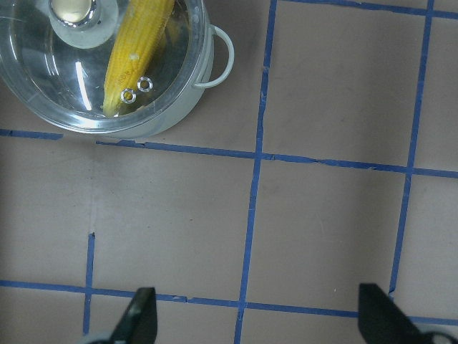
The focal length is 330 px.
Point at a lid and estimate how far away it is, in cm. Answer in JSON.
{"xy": [56, 46], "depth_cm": 41.6}
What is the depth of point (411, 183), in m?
0.52
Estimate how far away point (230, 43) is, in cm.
37.8
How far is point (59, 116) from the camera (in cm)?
37.4
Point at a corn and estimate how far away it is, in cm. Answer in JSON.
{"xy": [140, 32], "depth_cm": 40.2}
